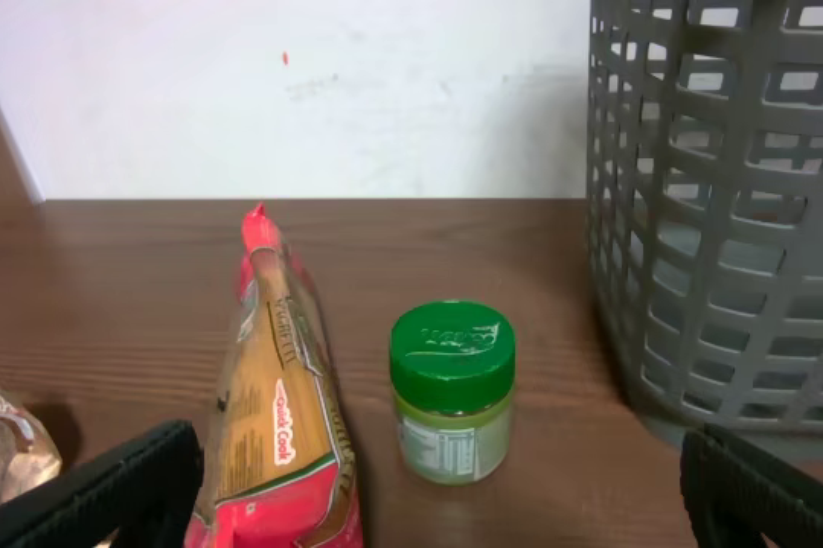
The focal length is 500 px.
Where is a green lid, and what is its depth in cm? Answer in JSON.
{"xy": [451, 349], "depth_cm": 24.8}
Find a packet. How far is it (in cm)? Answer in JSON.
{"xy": [278, 495], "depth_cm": 22.6}
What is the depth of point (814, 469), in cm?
27.5
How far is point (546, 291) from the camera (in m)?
0.44
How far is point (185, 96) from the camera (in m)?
0.57
